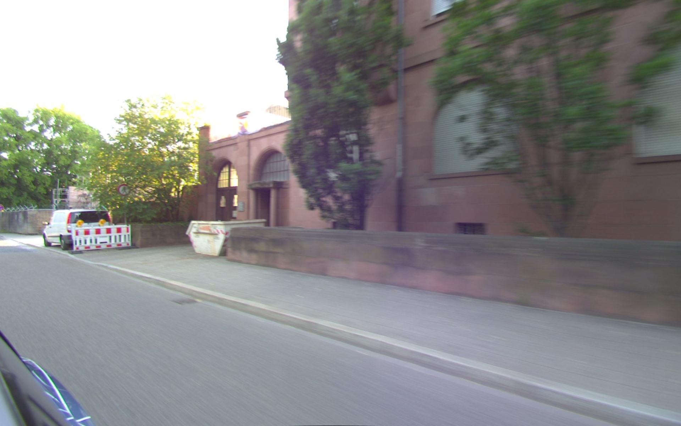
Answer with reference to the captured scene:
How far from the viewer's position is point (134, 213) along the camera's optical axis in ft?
54.2

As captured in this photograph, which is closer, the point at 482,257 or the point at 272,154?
the point at 482,257

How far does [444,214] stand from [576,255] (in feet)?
14.8

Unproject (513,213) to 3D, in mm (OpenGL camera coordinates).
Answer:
(4296, -35, -8554)

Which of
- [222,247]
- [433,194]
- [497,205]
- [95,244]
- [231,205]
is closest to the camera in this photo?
[497,205]

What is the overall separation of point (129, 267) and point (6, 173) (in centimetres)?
4741

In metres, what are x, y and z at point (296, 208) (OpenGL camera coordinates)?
(-1.51, 0.10, -13.73)

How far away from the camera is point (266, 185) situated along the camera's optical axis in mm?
14541

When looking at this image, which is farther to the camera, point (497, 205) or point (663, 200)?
point (497, 205)

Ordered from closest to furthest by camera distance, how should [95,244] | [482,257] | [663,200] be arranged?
[482,257] < [663,200] < [95,244]

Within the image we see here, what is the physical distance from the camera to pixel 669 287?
455 cm

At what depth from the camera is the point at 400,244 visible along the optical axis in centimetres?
727

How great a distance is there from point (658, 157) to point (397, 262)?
5.36 metres

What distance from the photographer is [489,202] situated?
8902mm

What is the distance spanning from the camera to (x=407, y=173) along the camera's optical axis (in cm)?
1053

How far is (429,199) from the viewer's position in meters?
9.99

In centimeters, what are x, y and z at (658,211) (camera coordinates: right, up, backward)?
(622, 0, -681)

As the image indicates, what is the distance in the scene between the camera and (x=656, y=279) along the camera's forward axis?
4644mm

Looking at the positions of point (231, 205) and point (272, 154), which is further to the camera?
point (231, 205)

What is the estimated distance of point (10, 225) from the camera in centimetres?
3640

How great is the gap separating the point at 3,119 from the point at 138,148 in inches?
1813

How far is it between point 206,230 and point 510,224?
10117 mm

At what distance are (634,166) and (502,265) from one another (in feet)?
12.4
